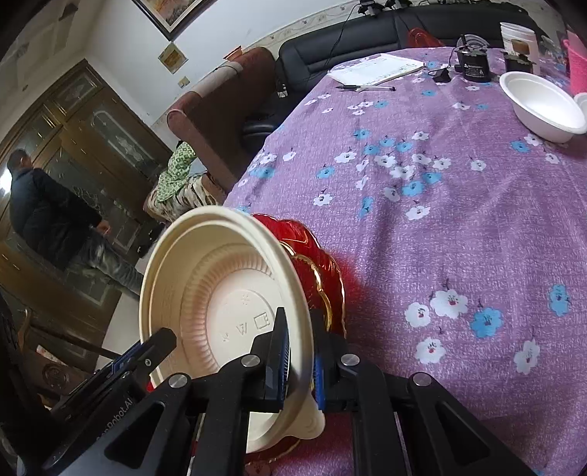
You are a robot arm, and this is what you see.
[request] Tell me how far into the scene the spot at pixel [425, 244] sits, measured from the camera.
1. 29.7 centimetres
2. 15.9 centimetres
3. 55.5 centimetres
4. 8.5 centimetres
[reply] 2
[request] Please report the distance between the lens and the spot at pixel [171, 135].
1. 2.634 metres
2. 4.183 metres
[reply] 1
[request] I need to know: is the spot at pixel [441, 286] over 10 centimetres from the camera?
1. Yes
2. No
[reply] 1
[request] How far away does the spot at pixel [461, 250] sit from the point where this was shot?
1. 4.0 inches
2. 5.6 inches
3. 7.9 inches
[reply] 2
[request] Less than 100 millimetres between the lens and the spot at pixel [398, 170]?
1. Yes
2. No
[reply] 2
